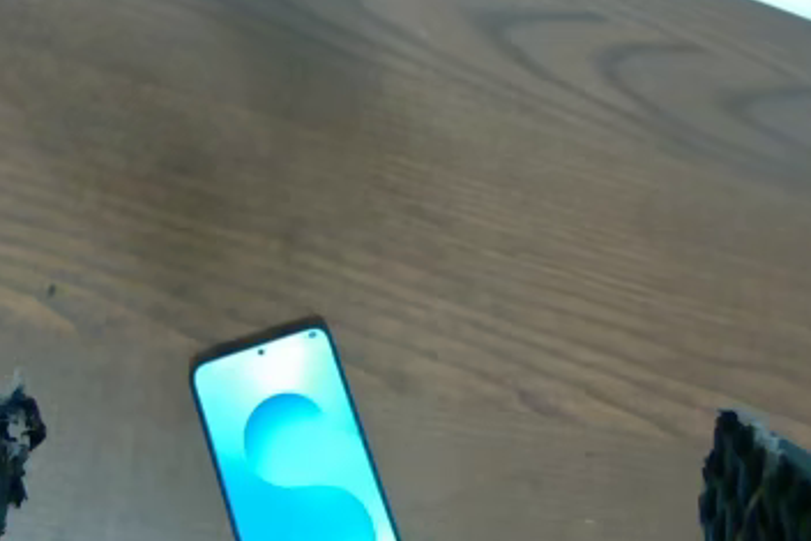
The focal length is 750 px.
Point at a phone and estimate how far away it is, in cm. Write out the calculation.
Position in the image: (275, 404)
Edge pixels: (229, 509), (371, 461)
Size in pixels = √((371 - 229)² + (509 - 461)²) = 150 px
Actual size ≈ 7.3 cm
Distance = focal length · actual size / size in pixels = 750 · 7.3 / 150 = 36.5 cm
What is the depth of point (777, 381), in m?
0.487
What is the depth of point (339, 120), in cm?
45.1
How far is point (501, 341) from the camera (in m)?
0.437
